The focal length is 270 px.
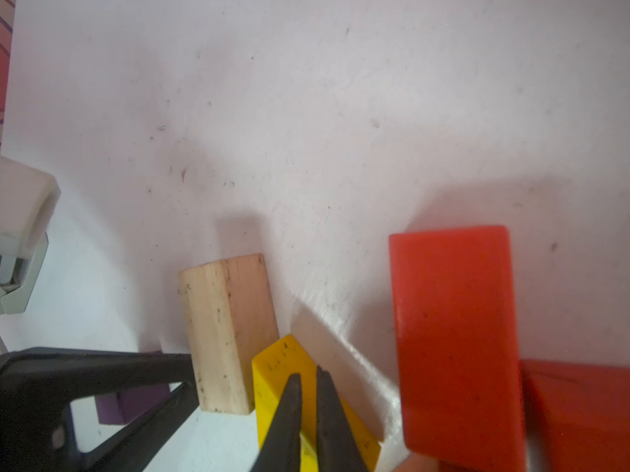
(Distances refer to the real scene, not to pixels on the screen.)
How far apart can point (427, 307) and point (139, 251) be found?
0.186 m

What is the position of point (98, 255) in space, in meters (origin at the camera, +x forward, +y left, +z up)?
(0.209, 0.171, -0.014)

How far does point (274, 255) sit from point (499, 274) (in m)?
0.093

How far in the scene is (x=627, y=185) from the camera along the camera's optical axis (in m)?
0.077

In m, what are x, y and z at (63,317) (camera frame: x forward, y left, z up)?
(0.242, 0.230, -0.069)

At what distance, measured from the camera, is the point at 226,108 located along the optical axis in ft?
0.469

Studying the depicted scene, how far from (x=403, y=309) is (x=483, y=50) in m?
0.086

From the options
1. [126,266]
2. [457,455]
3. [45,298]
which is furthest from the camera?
[45,298]

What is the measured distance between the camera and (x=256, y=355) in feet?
0.366

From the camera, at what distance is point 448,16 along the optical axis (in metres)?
0.096

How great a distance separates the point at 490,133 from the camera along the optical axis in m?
0.091

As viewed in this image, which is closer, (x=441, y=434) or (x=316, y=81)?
(x=441, y=434)

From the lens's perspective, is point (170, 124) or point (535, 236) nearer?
point (535, 236)

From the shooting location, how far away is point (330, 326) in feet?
0.404

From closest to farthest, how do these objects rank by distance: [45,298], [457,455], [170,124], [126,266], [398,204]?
[457,455] → [398,204] → [170,124] → [126,266] → [45,298]

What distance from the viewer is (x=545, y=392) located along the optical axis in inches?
2.86

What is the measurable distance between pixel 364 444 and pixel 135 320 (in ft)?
0.552

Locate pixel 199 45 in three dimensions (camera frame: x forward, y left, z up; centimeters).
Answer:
(15.2, 6.6, 10.2)

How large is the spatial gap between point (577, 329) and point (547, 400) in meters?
0.029

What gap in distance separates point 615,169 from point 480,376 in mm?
68

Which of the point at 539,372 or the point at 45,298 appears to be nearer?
the point at 539,372

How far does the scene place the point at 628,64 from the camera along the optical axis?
0.251ft

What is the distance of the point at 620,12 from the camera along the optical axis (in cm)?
7.7
